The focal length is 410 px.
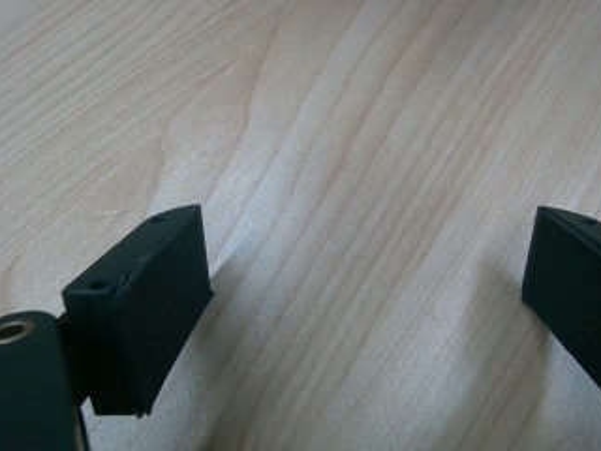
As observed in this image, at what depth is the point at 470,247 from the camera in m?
0.104

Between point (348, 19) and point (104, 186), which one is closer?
point (104, 186)

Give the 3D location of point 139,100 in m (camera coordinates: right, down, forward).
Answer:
(-0.051, -0.040, 0.134)

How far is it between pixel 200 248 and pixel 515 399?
78 millimetres

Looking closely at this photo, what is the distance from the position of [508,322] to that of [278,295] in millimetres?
56

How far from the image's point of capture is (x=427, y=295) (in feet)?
0.326

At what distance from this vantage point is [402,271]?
0.337 feet

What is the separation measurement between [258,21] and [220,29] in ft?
0.044

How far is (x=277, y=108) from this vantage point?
0.129 meters

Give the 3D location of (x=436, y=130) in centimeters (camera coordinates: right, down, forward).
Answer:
(4.2, -2.9, 12.1)

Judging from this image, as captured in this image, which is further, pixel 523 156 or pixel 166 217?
pixel 523 156

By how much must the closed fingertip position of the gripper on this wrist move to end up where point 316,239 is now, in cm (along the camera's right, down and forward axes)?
(-1.5, -0.4, -0.4)

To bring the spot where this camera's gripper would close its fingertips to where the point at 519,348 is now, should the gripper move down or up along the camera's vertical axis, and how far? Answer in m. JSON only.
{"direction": "down", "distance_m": 0.022}

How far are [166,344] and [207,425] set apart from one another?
0.027 metres

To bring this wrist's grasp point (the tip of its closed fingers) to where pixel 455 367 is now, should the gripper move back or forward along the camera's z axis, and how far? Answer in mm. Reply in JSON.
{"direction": "back", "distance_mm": 21}

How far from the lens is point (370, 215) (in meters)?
0.110

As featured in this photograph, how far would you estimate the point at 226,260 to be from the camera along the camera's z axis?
0.107 meters

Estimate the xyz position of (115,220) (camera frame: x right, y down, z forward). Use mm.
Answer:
(-50, -1, 115)

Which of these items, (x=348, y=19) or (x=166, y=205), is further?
(x=348, y=19)

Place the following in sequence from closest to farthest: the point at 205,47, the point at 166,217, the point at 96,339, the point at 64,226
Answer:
the point at 96,339, the point at 166,217, the point at 64,226, the point at 205,47

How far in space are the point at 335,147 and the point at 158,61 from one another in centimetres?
6.9

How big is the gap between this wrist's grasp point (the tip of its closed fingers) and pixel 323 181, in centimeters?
2.4

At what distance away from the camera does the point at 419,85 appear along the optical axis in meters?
0.130

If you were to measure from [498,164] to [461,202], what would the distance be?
0.018 metres

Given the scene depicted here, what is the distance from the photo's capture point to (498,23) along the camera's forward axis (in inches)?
5.55

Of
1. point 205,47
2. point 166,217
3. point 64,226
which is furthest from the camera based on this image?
point 205,47

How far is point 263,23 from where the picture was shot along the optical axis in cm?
14.7
